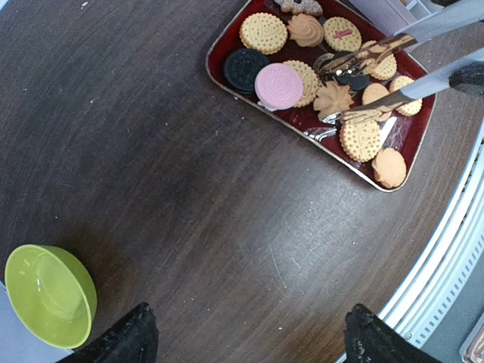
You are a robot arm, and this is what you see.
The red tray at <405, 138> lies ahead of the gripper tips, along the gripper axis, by one hundred ninety-one millimetres.
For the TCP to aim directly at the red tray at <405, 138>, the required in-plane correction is one hundred seventy-seven millimetres right and thirty-seven millimetres up.
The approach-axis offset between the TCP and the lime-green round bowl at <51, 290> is eighty millimetres.
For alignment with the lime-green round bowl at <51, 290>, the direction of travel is left.
